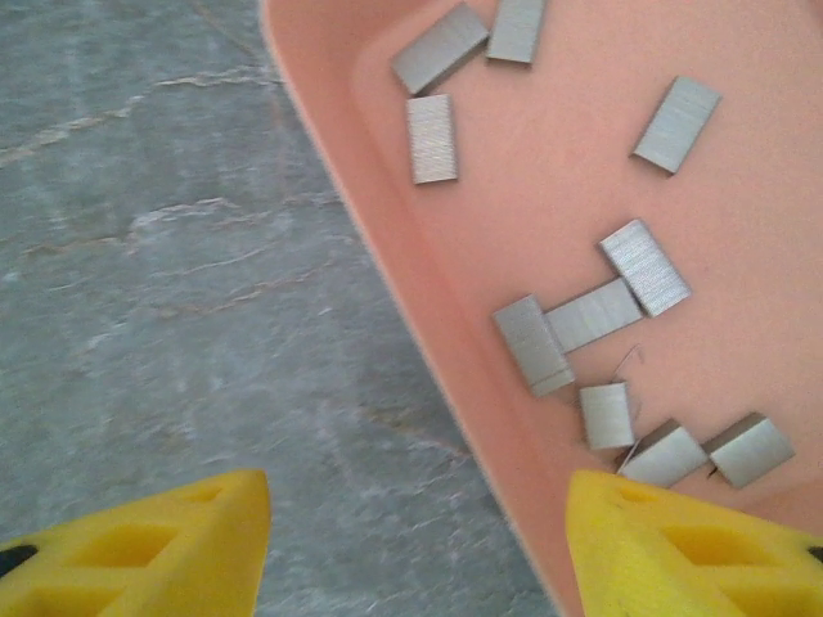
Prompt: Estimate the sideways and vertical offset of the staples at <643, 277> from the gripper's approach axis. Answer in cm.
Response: right 6.1 centimetres, then up 2.0 centimetres

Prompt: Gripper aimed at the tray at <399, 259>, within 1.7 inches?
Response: yes

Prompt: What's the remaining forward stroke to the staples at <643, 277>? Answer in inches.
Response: ~2.2 inches

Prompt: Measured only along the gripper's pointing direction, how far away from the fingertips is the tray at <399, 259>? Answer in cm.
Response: ~4.3 centimetres

